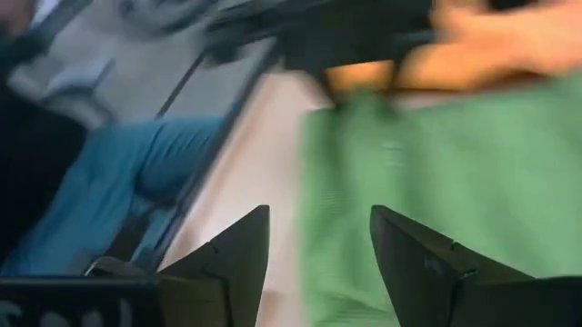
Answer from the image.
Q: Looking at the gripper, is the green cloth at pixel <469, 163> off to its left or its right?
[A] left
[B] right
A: [B] right
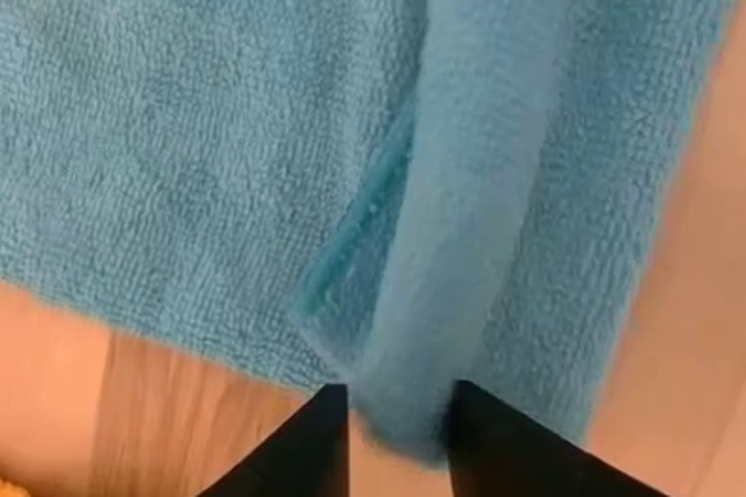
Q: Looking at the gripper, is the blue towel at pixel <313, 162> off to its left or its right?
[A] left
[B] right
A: [A] left
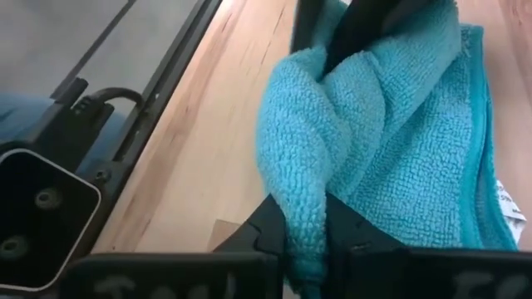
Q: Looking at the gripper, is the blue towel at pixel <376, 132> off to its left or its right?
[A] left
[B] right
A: [B] right
